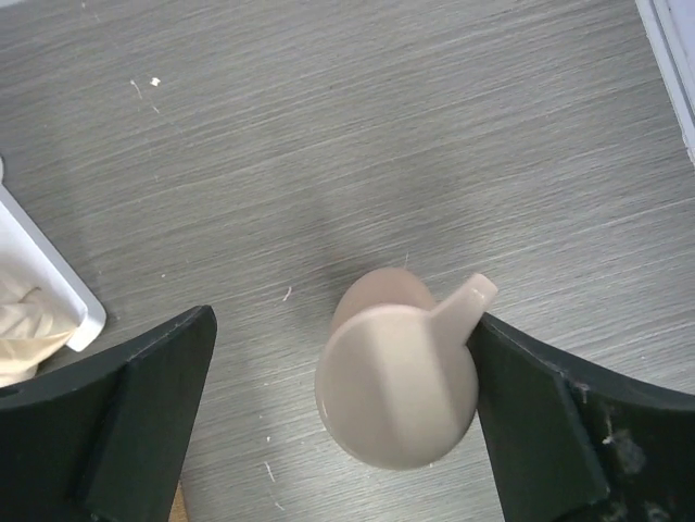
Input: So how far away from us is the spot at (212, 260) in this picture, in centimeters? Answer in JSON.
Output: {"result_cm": 33.9}
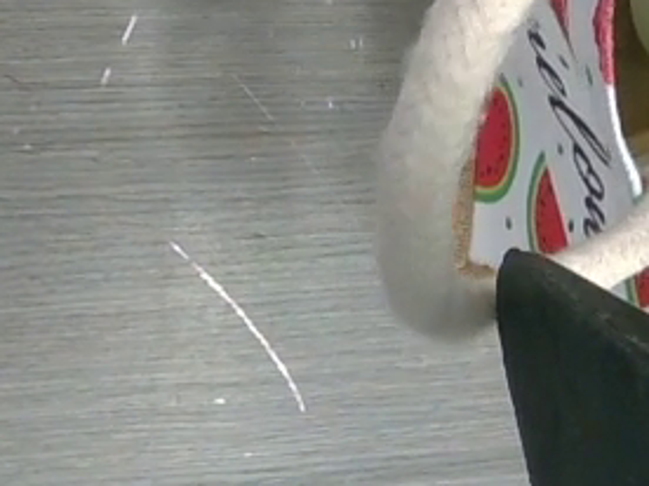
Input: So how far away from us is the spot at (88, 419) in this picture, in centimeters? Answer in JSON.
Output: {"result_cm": 32.3}
